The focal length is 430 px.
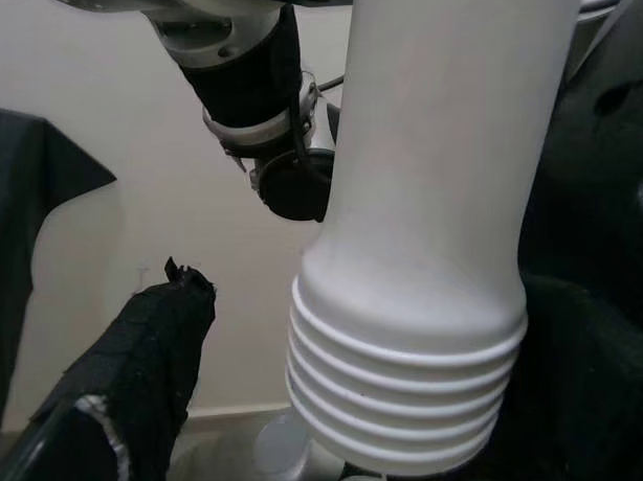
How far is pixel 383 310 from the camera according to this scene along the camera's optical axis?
0.225 feet

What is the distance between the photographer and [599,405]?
0.212 feet

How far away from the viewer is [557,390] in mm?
72

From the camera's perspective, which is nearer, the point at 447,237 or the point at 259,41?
the point at 447,237

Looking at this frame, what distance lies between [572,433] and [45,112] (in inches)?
24.76

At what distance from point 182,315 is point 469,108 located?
2.42 inches

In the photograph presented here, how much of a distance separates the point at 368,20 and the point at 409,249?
36 millimetres

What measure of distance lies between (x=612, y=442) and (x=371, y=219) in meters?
0.049

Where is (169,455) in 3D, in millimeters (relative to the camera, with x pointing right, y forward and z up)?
(-26, 72, -36)

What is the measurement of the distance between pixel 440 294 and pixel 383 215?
0.052 ft

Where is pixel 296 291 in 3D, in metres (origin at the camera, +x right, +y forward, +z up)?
(-0.005, 0.083, -0.010)

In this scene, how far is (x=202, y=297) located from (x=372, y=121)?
0.050m

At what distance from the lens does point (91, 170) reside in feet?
1.828

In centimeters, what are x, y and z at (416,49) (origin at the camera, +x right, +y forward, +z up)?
(1.4, 6.1, 2.8)

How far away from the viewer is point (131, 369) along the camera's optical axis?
63 mm

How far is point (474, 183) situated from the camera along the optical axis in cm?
6.6

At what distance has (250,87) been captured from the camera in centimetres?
22.0

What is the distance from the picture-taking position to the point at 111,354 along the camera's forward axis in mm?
65

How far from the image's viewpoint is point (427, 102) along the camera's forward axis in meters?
0.063

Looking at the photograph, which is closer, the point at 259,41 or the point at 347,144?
the point at 347,144
